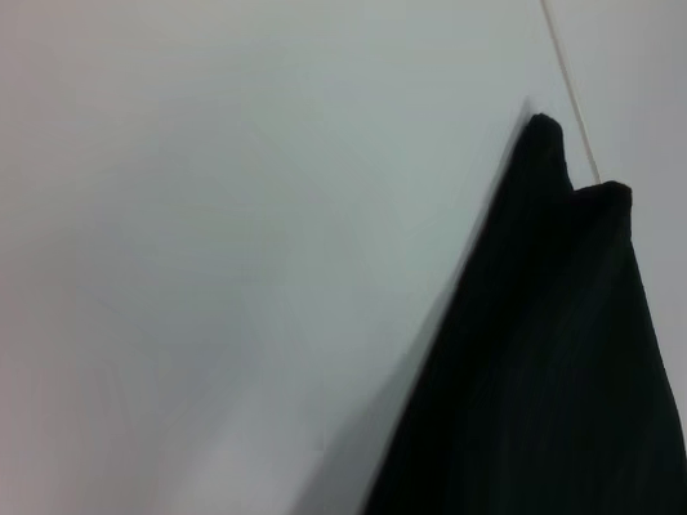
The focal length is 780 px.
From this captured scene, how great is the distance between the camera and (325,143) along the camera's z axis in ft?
0.646

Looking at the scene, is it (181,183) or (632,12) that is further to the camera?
(632,12)

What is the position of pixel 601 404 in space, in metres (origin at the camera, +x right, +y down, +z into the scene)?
(0.098, 0.057, 0.305)

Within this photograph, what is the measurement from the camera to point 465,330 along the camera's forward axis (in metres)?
0.236

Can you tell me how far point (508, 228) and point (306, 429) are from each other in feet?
0.353

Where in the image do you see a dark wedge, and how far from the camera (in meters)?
(556, 406), 0.264 meters

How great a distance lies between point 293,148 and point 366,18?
5.0cm

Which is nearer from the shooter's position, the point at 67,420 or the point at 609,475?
the point at 67,420

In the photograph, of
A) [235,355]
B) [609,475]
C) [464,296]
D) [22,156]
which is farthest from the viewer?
[609,475]

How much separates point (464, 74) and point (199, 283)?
5.25 inches

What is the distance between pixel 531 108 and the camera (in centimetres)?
29.3

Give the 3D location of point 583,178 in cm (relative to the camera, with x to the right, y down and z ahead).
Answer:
(9.8, -3.3, 32.9)

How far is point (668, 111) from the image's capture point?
435 mm

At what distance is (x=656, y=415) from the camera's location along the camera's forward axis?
33.8 cm

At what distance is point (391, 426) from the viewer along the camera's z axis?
0.214 metres

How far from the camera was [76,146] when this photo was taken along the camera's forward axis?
0.138 m

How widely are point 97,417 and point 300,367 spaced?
0.188 ft

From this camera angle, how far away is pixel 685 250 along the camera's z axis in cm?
45.7
